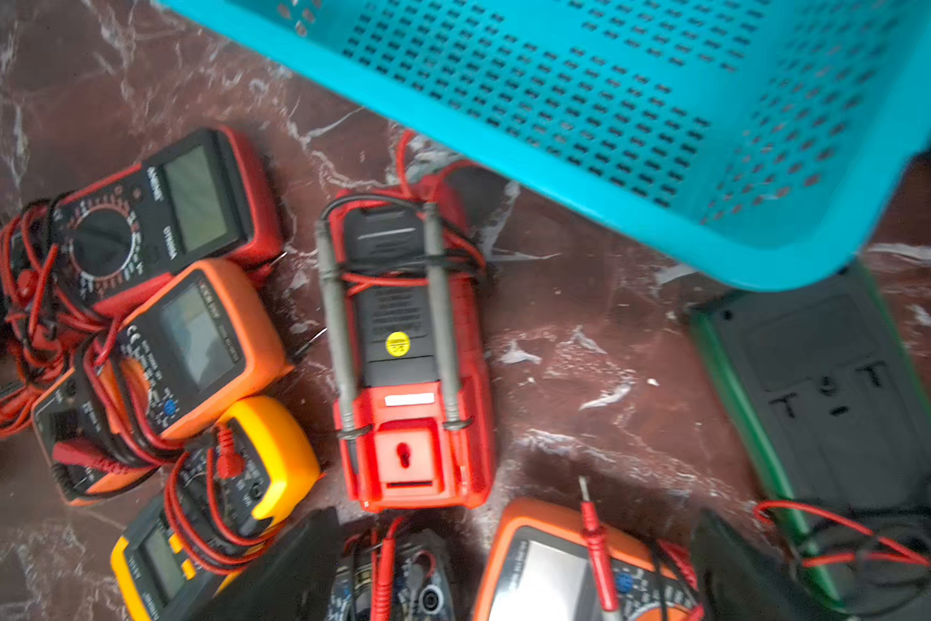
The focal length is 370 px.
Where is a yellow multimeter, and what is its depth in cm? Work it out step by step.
Location: (241, 481)
Edge pixels: (125, 602), (299, 426)
Size in the image = √((299 − 125)² + (602 − 426)²) = 247 px
Real size ≈ 14.9 cm
Depth = focal length × real size / size in the image = 370 × 14.9 / 247 = 22.3 cm
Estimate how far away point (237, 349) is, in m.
0.215
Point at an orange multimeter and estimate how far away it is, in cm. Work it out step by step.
Location: (194, 350)
Edge pixels: (116, 332), (191, 436)
Size in the image = √((191 − 116)² + (436 − 332)²) = 128 px
Real size ≈ 7.8 cm
Depth = focal length × real size / size in the image = 370 × 7.8 / 128 = 22.5 cm
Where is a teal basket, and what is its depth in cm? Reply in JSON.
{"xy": [728, 127], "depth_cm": 22.4}
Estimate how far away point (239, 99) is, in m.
0.278
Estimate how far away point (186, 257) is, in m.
0.237
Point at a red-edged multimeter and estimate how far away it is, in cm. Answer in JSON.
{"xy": [187, 206], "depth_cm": 24.0}
